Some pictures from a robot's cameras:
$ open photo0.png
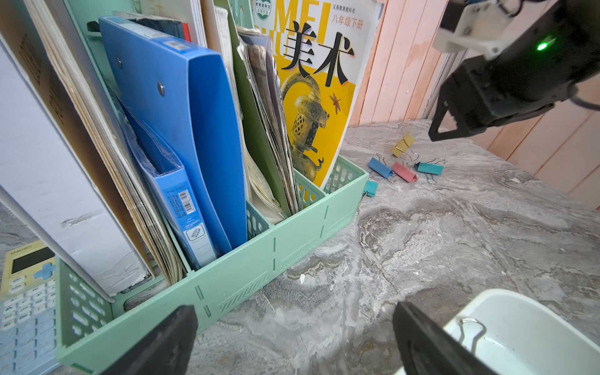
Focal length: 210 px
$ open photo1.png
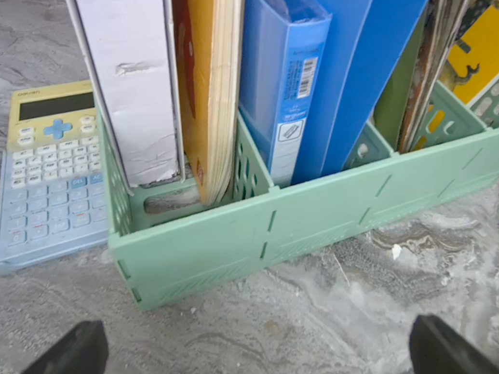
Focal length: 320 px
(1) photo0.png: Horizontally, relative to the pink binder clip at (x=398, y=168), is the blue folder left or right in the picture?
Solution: Left.
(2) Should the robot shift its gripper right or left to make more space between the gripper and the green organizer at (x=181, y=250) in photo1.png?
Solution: Right.
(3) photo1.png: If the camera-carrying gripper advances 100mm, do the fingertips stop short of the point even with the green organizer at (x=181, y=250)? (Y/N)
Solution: N.
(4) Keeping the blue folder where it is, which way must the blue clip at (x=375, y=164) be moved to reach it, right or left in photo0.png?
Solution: Left.
